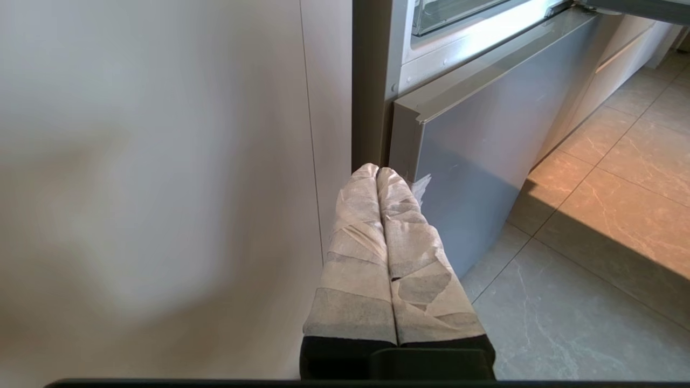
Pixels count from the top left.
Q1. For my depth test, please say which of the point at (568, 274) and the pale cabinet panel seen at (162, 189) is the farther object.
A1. The point at (568, 274).

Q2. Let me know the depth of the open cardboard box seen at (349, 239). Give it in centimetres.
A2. I don't see the open cardboard box anywhere in the frame.

